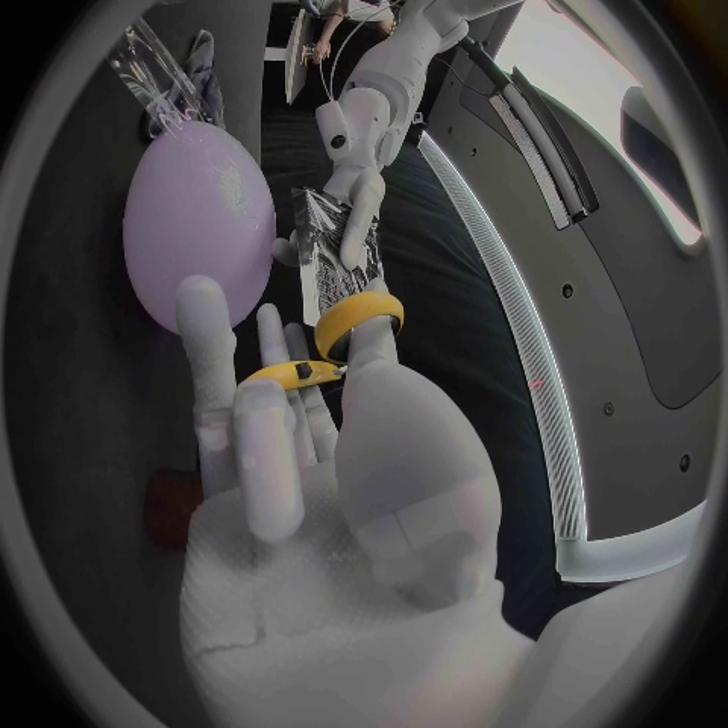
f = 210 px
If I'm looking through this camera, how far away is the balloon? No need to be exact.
about 10 cm

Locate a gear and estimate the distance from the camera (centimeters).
I don't see a gear.

